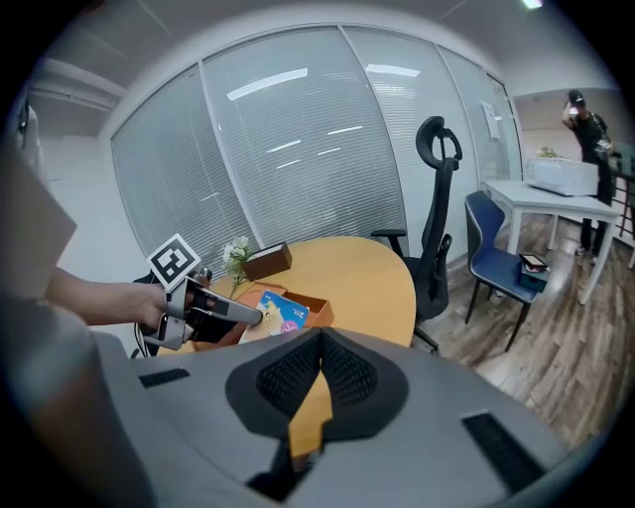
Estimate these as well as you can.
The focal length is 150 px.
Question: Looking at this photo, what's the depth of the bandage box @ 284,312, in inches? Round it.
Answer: 9 in

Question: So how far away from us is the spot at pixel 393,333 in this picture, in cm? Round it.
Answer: 24 cm

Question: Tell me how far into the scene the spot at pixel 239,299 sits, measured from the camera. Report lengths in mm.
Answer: 378 mm

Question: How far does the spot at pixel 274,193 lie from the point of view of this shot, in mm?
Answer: 900 mm

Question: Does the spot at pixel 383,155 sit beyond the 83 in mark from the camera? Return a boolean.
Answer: False

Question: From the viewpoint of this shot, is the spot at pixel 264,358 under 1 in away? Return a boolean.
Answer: False

